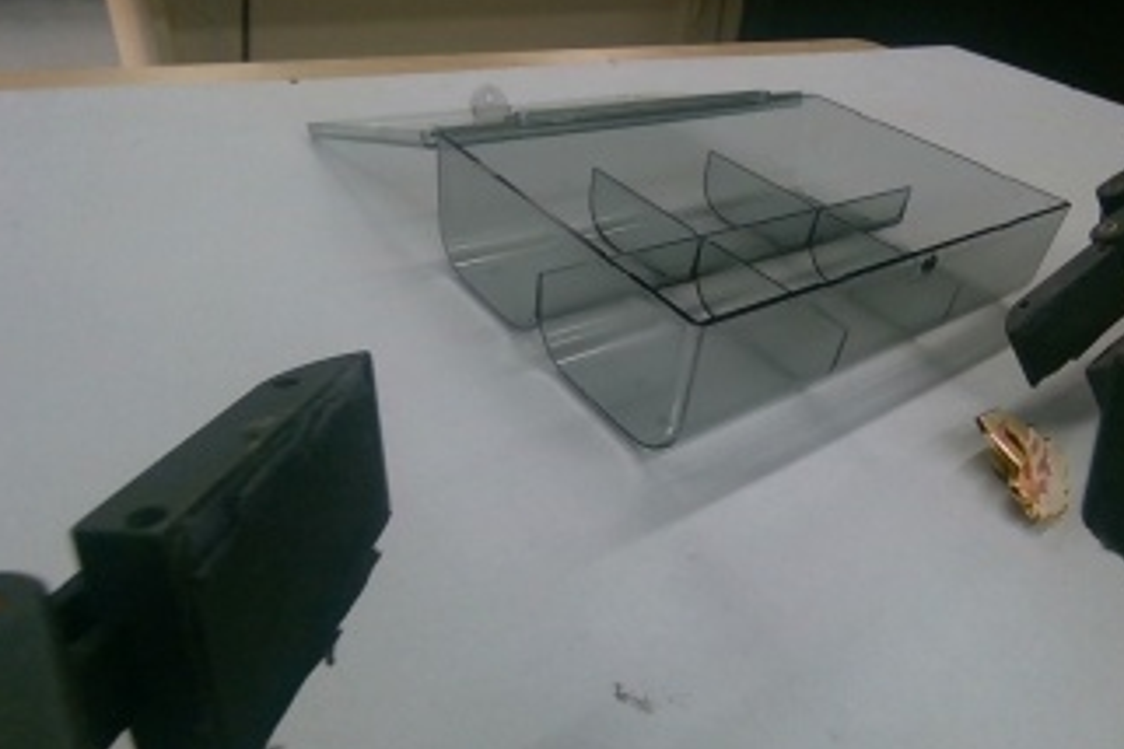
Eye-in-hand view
Tell me how far into the scene the small gold-coloured ornament sits, measured from the camera. Give it in cm.
20.3 cm
From the image, estimate how long the small gold-coloured ornament really is. Give it in cm.
3.2 cm
